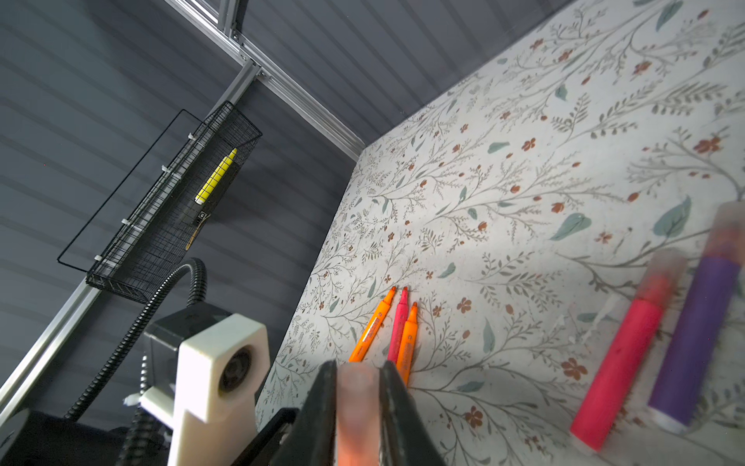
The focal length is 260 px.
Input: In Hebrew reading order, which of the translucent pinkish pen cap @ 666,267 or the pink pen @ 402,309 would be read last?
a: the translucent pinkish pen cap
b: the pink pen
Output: b
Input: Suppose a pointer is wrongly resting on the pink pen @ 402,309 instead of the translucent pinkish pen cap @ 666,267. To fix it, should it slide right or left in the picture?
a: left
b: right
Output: b
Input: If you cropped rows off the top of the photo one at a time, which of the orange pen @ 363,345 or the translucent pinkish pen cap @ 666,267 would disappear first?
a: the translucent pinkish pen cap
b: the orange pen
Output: a
